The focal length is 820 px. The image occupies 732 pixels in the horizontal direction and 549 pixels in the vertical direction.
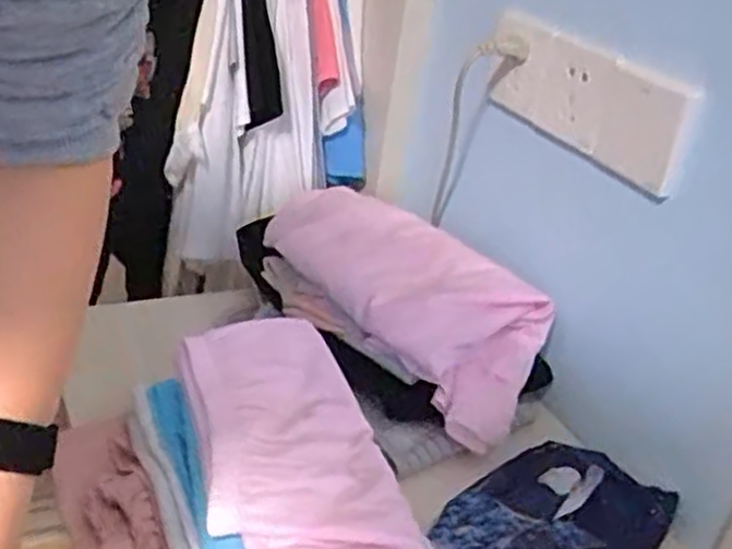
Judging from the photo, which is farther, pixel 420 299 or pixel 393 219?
pixel 393 219

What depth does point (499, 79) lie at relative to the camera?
2.580 ft

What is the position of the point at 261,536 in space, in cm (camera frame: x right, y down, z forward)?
(-6.6, 16.6, 51.8)

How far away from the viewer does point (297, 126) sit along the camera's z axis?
972 mm

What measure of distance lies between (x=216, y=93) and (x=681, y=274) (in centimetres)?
53.1

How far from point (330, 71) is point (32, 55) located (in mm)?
660

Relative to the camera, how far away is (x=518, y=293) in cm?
75.8

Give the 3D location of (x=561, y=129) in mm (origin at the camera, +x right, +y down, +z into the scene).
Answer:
(170, -127, 730)

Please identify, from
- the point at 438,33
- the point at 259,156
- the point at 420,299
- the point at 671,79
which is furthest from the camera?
the point at 259,156

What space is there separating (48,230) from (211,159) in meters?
0.591

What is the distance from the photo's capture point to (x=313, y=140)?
98.3 centimetres

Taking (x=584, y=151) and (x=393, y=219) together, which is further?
(x=393, y=219)

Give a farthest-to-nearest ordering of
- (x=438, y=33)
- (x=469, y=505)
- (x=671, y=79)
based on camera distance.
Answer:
(x=438, y=33), (x=469, y=505), (x=671, y=79)

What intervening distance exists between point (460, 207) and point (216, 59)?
32.0cm

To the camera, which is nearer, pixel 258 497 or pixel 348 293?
pixel 258 497

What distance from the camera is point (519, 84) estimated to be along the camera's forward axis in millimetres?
764

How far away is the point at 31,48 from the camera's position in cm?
30.1

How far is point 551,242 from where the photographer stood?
801 mm

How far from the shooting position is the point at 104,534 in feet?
1.904

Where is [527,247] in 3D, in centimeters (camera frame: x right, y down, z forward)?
(16.0, -2.7, 83.3)

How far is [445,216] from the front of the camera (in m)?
0.923

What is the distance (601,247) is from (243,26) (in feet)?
1.507

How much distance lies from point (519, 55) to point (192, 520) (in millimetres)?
494
